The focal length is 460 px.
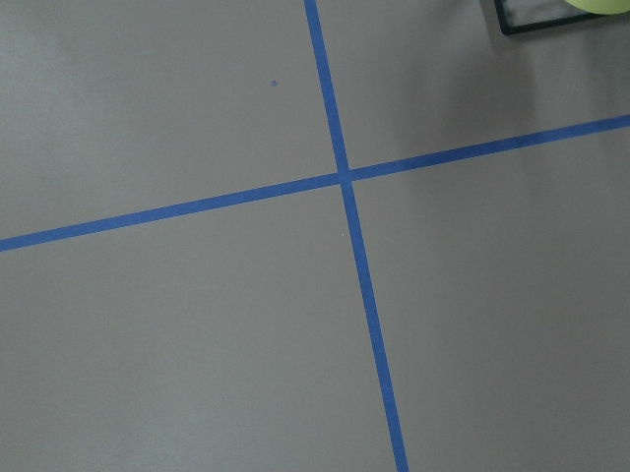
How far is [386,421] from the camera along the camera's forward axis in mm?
393

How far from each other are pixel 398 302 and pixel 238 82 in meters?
0.236

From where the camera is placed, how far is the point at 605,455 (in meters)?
0.387

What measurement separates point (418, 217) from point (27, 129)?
35.4 cm

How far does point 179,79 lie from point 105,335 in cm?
23.5

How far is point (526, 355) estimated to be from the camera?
389 mm

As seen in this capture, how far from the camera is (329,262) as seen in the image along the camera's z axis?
0.395 m

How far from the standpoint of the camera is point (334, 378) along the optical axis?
0.395m

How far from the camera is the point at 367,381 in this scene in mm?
394

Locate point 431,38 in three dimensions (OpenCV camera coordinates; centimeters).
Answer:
(10.0, -17.1, 39.1)

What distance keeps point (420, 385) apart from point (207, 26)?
0.363 metres

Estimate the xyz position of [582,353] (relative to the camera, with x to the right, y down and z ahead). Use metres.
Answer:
(0.227, 0.098, 0.388)

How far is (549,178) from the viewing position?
0.388 metres

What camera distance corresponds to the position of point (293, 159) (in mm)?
396

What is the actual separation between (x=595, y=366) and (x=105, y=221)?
440 millimetres

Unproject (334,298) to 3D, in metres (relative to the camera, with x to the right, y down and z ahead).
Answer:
(0.017, 0.052, 0.395)

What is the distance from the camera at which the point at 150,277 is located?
40.0 centimetres

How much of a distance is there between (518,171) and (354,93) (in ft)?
0.507
